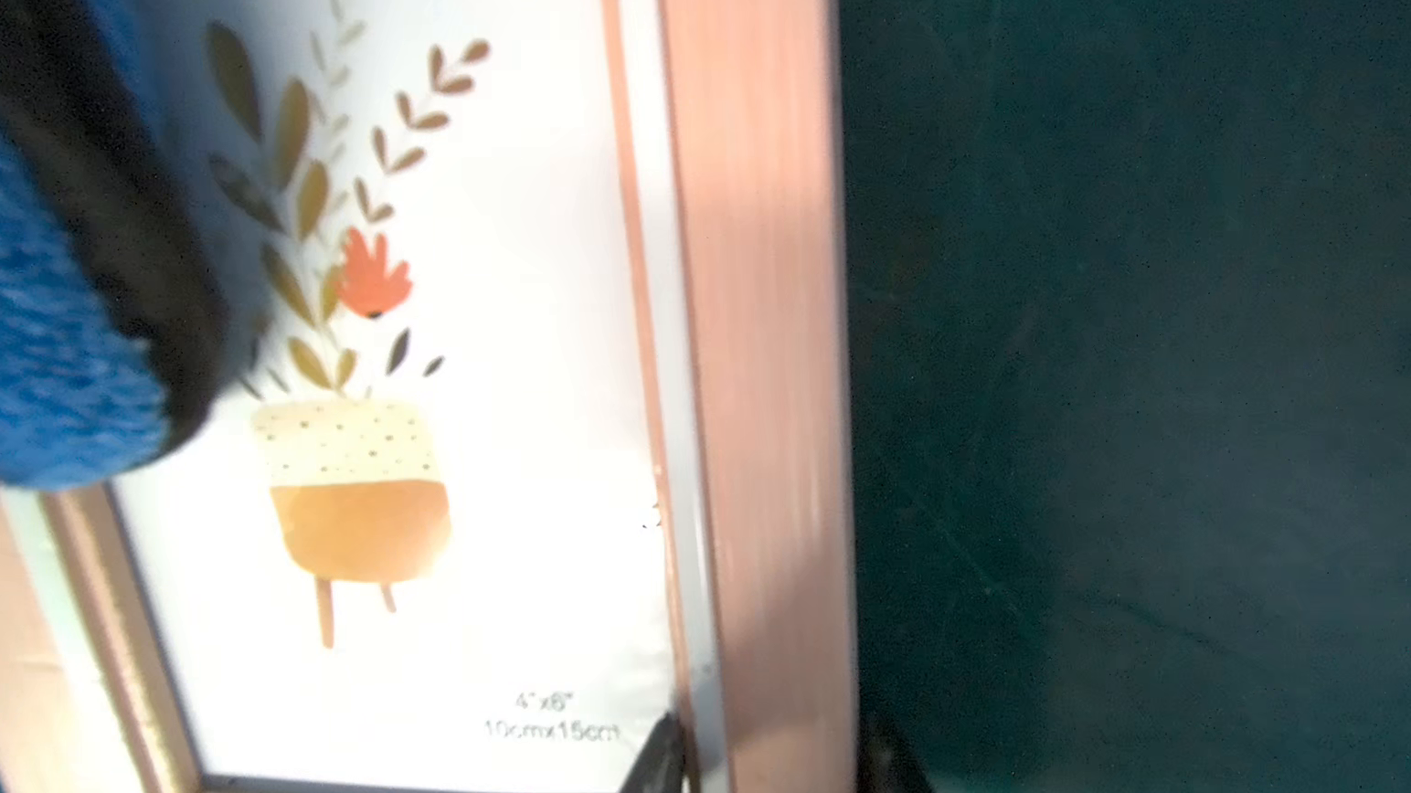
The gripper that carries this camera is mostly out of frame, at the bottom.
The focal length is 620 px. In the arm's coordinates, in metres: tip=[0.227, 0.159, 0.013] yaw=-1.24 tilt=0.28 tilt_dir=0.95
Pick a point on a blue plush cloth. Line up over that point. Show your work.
Blue plush cloth: pixel (20, 394)
Where the gripper would land: (752, 788)
Offset right in the picture ≈ -0.080 m
Offset up in the picture ≈ 0.059 m
Picture right, in the arm's axes = (cos(yaw), sin(yaw)) = (cos(-1.24), sin(-1.24)) = (0.325, -0.946)
Picture up, in the arm's axes = (-sin(yaw), cos(yaw)) = (0.946, 0.325)
Move = offset right × picture right + offset up × picture up = -0.080 × (0.325, -0.946) + 0.059 × (0.946, 0.325) = (0.030, 0.095) m
Target = tip + move = (0.227, 0.159) + (0.030, 0.095) = (0.257, 0.254) m
Distance to move = √(0.030² + 0.095²) = 0.100 m
Lined up before the move (within 0.02 m)? 0.100 ≥ 0.02, so no
